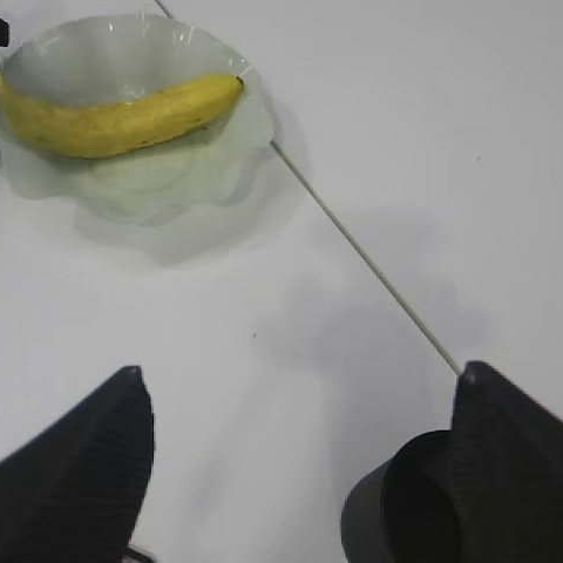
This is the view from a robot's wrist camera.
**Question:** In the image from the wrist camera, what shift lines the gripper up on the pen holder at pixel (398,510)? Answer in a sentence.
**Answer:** Centering the claw on the pen holder at pixel (398,510) means moving it 6.6 centimetres to the right and 23.1 centimetres down.

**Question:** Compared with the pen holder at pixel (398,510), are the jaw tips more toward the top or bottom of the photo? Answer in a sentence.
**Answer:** The jaw tips are nearer the top of the photo than the pen holder at pixel (398,510).

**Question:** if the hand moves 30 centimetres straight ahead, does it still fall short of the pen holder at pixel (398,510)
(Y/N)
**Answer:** N

